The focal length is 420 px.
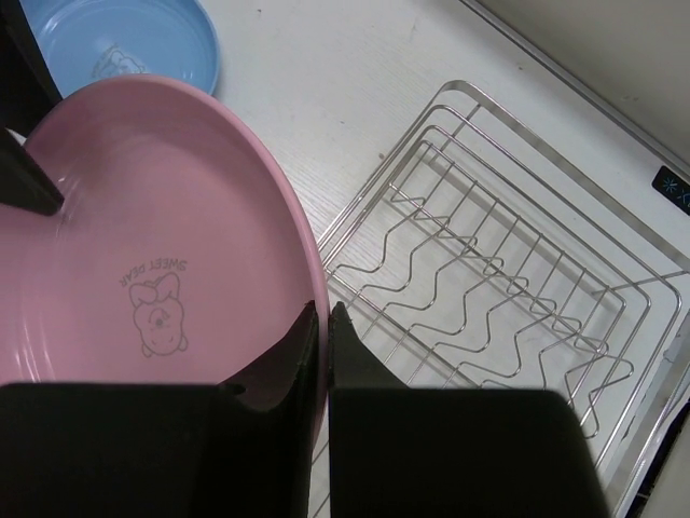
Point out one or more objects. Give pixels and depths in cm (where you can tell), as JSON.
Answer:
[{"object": "wire dish rack", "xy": [507, 270]}, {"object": "blue plate", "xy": [129, 38], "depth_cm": 42.4}, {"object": "pink plate", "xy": [140, 270], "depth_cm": 19.4}]

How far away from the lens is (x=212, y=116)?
155 millimetres

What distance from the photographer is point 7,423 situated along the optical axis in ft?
0.104

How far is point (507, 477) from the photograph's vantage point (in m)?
0.029

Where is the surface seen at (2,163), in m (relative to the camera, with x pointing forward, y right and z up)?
(0.159, -0.131, 0.039)

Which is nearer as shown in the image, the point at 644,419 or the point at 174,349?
the point at 174,349

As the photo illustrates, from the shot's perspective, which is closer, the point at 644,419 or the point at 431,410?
the point at 431,410

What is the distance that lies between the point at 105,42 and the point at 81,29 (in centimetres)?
2.6

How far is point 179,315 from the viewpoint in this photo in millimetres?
187

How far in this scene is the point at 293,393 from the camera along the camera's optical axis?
0.244 feet

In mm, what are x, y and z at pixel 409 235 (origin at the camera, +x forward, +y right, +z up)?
(439, 66, 31)

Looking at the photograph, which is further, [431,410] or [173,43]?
[173,43]

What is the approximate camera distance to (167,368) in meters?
0.189

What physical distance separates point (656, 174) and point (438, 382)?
361mm

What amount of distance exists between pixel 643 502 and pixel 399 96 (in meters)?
0.547

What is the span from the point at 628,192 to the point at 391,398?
56.3 cm

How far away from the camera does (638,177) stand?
1.604 ft

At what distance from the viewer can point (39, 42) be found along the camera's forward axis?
0.410 metres
